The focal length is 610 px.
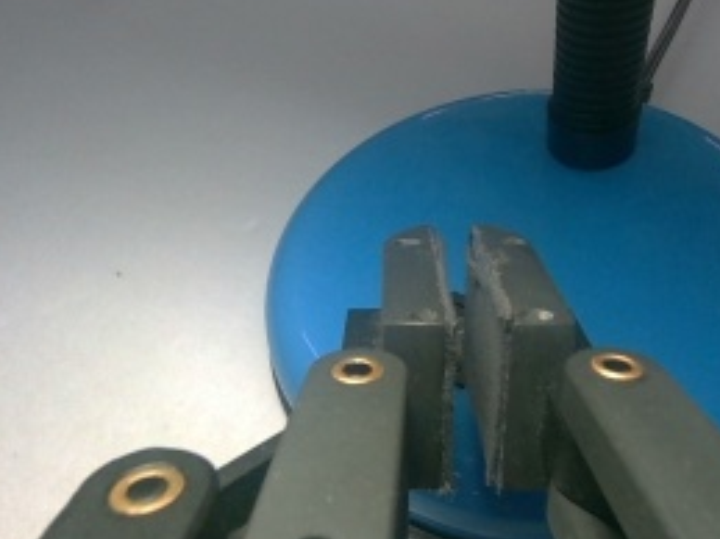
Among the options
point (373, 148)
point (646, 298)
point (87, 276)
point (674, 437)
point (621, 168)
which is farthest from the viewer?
point (87, 276)

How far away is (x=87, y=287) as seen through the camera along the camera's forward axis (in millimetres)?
200

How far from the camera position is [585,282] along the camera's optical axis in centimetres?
13.4

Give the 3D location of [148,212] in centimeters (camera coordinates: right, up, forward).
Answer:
(-7.4, 2.0, 21.9)

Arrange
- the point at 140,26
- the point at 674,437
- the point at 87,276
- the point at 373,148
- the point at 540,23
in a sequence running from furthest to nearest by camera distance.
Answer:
the point at 140,26
the point at 540,23
the point at 87,276
the point at 373,148
the point at 674,437

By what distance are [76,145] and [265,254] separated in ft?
0.37

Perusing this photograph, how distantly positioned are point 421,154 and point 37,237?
14.1 centimetres

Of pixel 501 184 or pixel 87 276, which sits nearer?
pixel 501 184

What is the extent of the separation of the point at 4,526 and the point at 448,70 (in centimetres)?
20.9

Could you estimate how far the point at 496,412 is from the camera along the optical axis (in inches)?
3.18

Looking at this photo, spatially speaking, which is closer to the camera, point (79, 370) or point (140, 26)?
point (79, 370)

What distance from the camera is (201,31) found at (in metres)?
0.30

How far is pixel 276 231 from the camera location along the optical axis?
201mm

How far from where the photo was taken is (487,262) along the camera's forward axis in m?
0.09

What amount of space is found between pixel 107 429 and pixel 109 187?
104 mm

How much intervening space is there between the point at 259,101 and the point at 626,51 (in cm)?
15.7

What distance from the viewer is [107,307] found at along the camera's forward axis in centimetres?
19.3

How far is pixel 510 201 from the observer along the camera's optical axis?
6.08 inches

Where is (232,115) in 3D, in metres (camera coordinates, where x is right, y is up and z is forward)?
(-0.051, 0.062, 0.250)

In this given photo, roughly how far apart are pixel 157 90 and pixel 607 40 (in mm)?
203

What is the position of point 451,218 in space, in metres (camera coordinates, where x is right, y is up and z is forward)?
(0.024, 0.013, 0.155)

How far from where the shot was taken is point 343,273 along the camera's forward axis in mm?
150

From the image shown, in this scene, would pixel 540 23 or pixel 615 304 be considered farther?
pixel 540 23
